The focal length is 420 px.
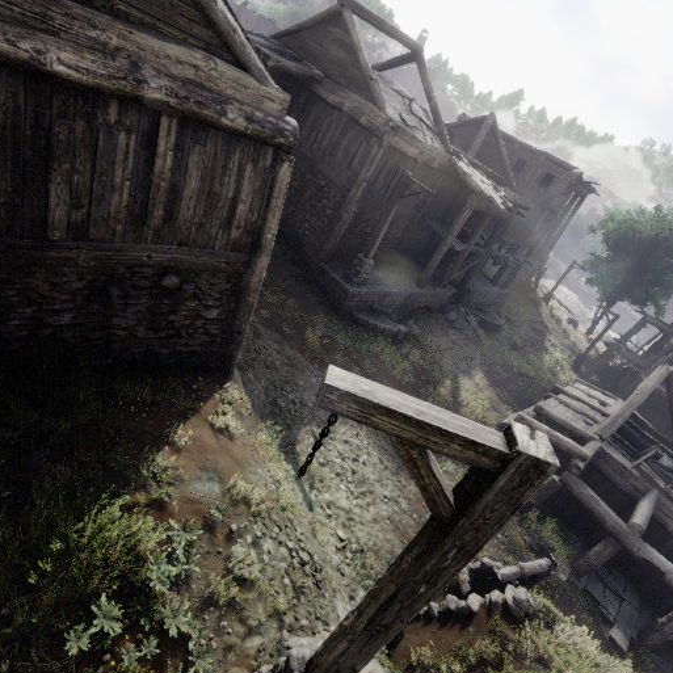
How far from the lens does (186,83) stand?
18.9 feet

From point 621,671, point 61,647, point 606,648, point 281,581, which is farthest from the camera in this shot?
point 606,648

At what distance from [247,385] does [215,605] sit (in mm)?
5695

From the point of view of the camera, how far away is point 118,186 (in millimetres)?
6136

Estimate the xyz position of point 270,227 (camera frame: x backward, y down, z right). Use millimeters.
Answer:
(-7927, -2057, -1202)

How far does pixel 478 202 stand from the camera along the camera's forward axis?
18498mm

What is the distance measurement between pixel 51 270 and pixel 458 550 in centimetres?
650

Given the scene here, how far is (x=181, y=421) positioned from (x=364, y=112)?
13.7m

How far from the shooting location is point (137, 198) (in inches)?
251

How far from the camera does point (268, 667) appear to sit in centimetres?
509

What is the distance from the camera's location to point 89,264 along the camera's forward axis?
6590mm

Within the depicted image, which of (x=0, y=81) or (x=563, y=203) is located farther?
(x=563, y=203)

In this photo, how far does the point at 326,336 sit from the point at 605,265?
3286 cm

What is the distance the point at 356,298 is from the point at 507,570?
1062 cm

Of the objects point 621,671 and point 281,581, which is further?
point 621,671

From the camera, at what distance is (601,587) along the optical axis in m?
13.0

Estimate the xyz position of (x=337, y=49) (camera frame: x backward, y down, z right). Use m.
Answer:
(-16.64, -11.63, 0.09)

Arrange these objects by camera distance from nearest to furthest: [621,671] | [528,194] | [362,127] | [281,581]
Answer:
[281,581], [621,671], [362,127], [528,194]

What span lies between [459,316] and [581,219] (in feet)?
218

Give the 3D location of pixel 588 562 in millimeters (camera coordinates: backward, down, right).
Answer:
(-12705, 7001, 7864)

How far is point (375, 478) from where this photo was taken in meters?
12.0

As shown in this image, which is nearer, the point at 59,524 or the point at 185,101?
the point at 59,524

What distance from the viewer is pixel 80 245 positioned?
6339 mm
